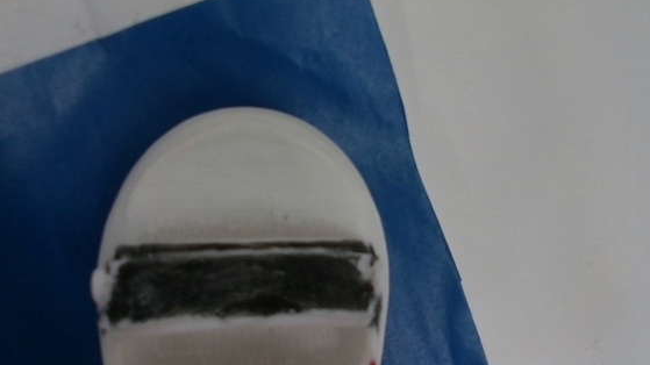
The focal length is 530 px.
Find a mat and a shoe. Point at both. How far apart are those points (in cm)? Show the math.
Mat: at (50, 150), depth ≈ 11.7 cm
Shoe: at (242, 185), depth ≈ 10.2 cm
Gap in the image plane ≈ 4.6 cm
Depth gap = 11.7 - 10.2 = 1.5 cm
Distance = sqrt(gap in the image plane^2 + depth gap^2) = sqrt(4.6^2 + 1.5^2) = 4.8 cm
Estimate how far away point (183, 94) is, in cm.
12.0
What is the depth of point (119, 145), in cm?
12.0
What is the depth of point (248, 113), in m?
0.112
